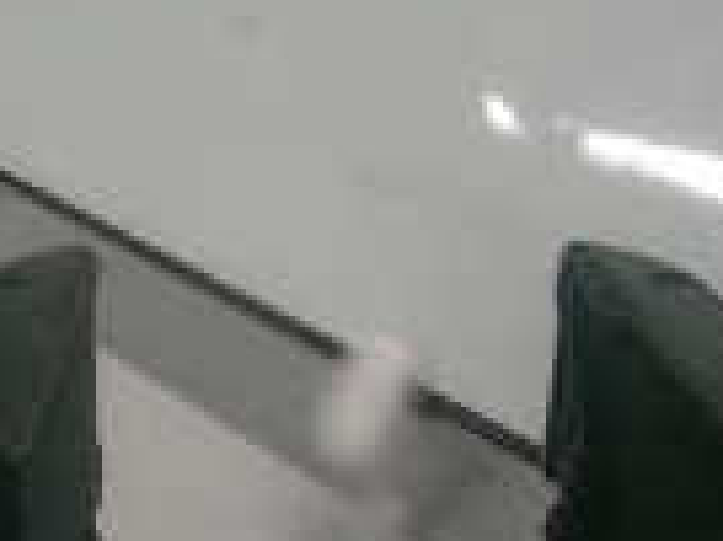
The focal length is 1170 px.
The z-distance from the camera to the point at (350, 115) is 21 cm.
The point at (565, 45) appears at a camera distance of 19 cm.
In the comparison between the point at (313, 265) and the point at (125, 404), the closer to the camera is the point at (313, 265).
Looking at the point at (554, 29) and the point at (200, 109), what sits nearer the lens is the point at (554, 29).
